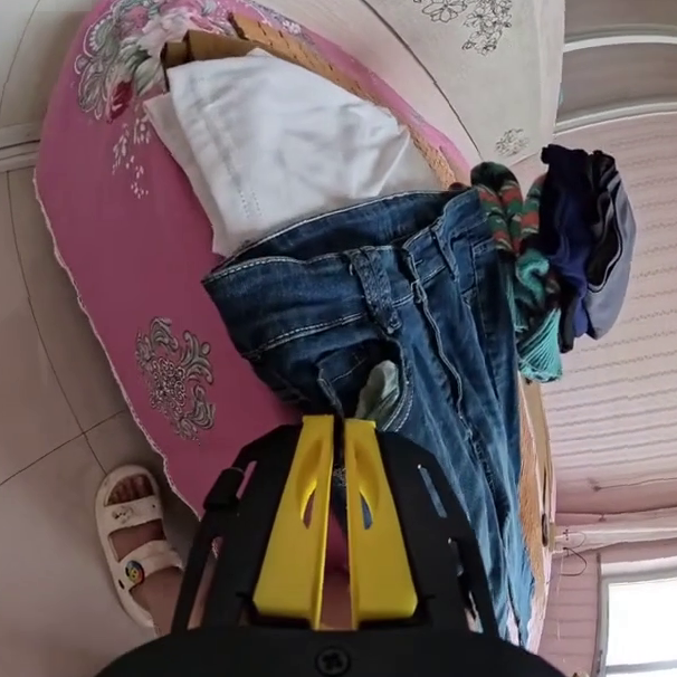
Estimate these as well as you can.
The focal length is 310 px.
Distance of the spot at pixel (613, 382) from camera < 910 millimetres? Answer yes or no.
No.
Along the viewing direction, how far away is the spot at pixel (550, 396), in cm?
189.1
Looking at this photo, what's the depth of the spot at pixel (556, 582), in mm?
1465
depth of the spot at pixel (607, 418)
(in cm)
168.2
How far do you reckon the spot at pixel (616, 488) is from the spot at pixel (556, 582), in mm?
879
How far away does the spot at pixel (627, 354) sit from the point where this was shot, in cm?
155.5
